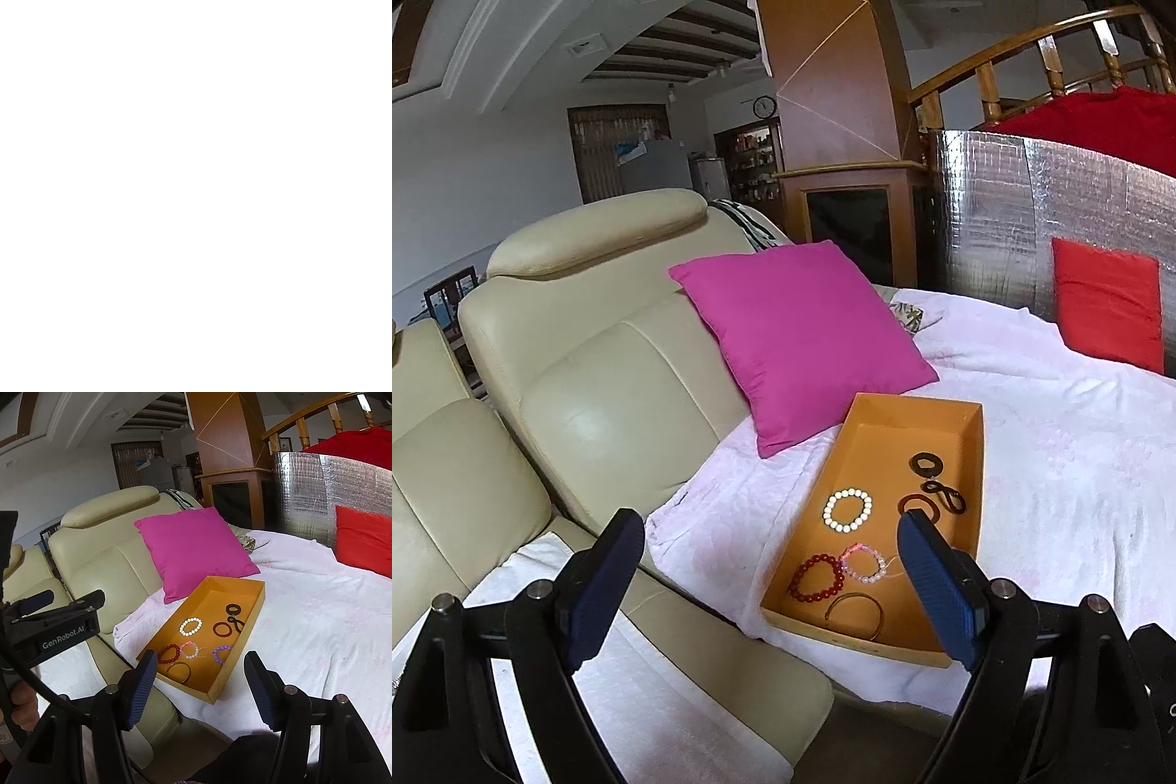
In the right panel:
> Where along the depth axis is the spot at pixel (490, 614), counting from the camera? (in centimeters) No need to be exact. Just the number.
5
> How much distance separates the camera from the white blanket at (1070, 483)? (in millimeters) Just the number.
409
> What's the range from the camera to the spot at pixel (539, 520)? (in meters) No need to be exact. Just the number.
0.51
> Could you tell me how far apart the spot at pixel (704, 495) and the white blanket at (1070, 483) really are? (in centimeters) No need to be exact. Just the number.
55
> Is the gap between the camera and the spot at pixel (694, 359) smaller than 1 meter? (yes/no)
Yes.
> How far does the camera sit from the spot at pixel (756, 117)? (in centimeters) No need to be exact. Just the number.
412
